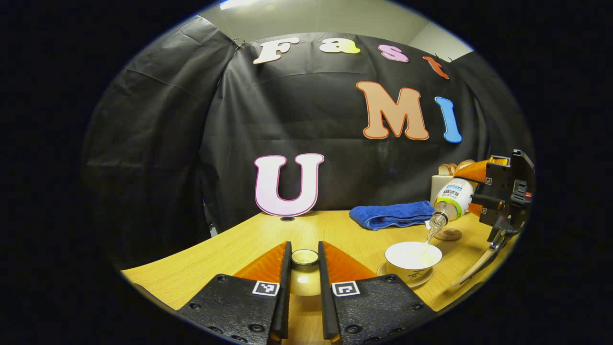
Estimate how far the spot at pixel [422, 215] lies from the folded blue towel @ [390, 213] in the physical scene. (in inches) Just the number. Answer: 4.8
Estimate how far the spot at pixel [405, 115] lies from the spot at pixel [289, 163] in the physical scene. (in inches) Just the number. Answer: 22.9
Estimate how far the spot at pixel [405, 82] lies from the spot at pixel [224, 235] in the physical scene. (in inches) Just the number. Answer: 40.2
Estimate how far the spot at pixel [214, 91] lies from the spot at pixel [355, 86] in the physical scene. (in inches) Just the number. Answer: 31.3
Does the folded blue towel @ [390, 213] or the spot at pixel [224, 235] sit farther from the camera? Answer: folded blue towel @ [390, 213]
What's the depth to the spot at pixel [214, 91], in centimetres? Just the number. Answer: 67.8
